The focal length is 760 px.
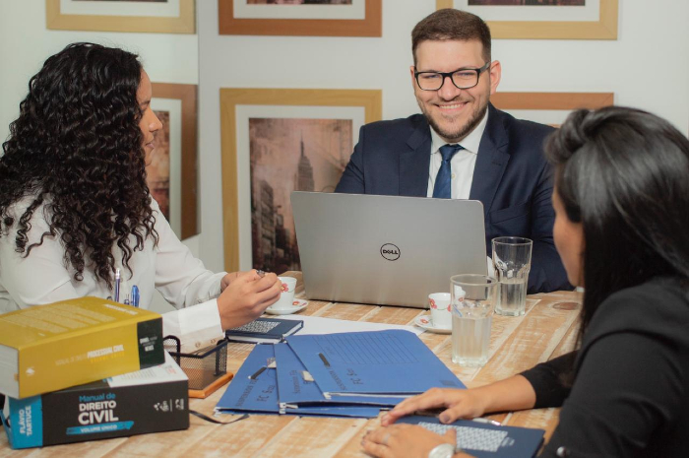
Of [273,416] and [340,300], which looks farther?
[340,300]

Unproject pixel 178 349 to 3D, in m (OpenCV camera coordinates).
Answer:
(-0.28, 0.21, 1.29)

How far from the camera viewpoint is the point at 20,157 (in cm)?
167

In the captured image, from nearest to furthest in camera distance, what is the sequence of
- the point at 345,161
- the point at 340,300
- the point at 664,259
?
the point at 664,259
the point at 340,300
the point at 345,161

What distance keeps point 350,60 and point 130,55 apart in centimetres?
137

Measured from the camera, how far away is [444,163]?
95.0 inches

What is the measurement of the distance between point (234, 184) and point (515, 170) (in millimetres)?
1286

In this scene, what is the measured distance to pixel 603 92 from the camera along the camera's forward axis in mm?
2836

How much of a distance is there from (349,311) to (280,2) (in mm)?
1649

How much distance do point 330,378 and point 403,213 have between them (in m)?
0.51

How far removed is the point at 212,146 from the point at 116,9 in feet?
2.14

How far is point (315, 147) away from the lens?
307 centimetres

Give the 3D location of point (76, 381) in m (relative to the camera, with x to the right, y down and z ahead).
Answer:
(-0.38, 0.22, 1.08)

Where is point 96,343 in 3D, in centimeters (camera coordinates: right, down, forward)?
(-36, 17, 109)

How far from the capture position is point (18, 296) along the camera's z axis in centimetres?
158

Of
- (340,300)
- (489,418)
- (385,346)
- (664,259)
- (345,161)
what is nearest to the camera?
(664,259)

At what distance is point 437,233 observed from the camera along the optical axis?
167 centimetres

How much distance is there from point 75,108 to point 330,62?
1518mm

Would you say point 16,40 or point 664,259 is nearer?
point 664,259

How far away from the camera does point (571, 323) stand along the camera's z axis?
1687 millimetres

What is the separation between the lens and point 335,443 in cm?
109

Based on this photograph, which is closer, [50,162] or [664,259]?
[664,259]

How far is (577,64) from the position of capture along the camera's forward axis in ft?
9.32
